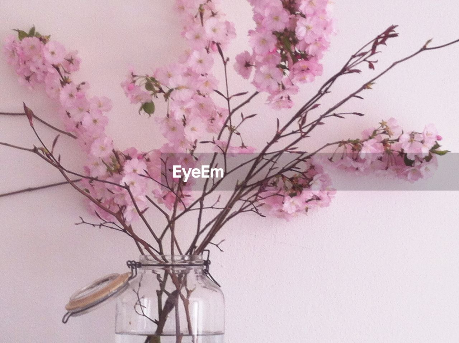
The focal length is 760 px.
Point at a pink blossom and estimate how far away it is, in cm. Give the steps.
Location: (267, 78)
Opposite edges: (254, 83), (282, 72)
Size in the image = √((282 - 254)² + (83 - 72)²) = 30 px
True size ≈ 4.1 cm
Depth = focal length · true size / size in the image = 760 · 4.1 / 30 = 103.9 cm
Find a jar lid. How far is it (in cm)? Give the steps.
Location: (97, 292)
Opposite edges: (65, 309), (131, 274)
Size in the image = √((131 - 65)² + (309 - 274)²) = 75 px
True size ≈ 9.7 cm
Depth = focal length · true size / size in the image = 760 · 9.7 / 75 = 98.3 cm
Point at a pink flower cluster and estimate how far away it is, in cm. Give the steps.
Location: (83, 121)
Opposite edges: (27, 36), (140, 208)
Size in the image = √((140 - 27)² + (208 - 36)²) = 206 px
True size ≈ 30.9 cm
Depth = focal length · true size / size in the image = 760 · 30.9 / 206 = 114.0 cm
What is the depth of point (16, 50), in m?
1.20
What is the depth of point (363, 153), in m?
1.17
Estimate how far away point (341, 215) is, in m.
1.23
